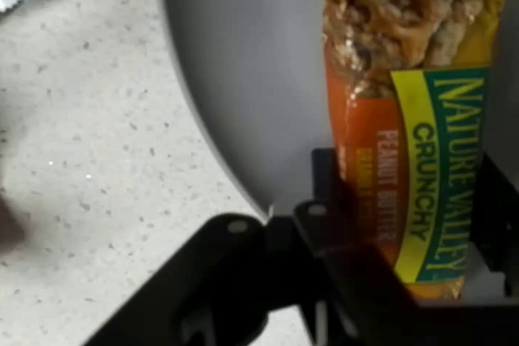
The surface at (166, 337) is 108 millimeters above the counter.
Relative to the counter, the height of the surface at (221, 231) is 75 millimeters.
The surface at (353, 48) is 44 millimeters above the counter.
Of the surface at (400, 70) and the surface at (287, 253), the surface at (400, 70) is lower.
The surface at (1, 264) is 0 millimeters above the counter.
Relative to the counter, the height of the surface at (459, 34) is 43 millimeters.
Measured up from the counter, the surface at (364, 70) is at 44 millimeters.
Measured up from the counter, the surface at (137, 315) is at 102 millimeters.
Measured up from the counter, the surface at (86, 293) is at 0 millimeters.
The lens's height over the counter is 171 millimeters.
